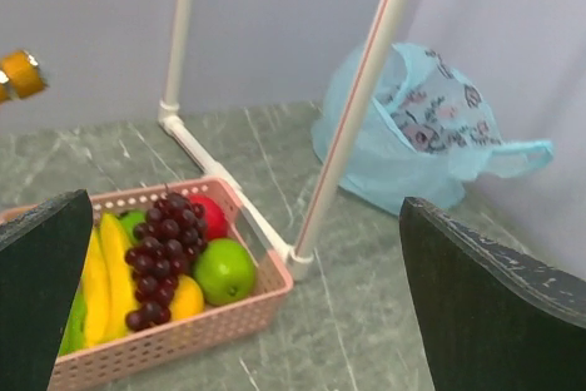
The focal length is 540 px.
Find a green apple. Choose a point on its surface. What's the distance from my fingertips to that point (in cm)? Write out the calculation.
Where the fingertips would meet: pixel (244, 204), depth ≈ 14.9 cm
Green apple: pixel (226, 268), depth ≈ 63.8 cm
Forward = object depth - fingertip depth = 63.8 - 14.9 = 48.9 cm
Right of the fingertips ≈ -4.2 cm
Down from the fingertips ≈ 13.3 cm
Total distance = √(forward² + right² + down²) = √(48.9² + (-4.2)² + 13.3²) = 50.9 cm
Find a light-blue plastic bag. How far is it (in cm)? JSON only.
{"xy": [428, 144], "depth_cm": 89.2}
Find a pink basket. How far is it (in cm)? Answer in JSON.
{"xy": [107, 362], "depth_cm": 53.9}
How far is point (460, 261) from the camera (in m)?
0.103
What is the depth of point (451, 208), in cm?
96.7
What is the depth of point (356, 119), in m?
0.595
